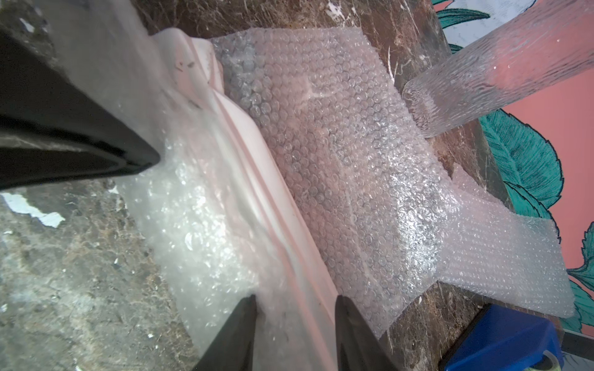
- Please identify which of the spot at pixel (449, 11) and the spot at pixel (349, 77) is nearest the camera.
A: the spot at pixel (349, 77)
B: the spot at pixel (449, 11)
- A
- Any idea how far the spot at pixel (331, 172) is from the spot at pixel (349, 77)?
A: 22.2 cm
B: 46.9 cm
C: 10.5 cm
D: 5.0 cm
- C
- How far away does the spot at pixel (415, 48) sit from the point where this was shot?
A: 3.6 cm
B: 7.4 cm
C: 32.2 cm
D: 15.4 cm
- C
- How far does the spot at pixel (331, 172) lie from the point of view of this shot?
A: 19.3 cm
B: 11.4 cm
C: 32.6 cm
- A
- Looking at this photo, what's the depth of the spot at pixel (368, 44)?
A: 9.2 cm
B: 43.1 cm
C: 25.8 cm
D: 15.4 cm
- C
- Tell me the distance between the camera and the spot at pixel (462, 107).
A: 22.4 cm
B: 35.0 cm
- A
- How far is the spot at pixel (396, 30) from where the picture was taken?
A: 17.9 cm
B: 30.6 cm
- B
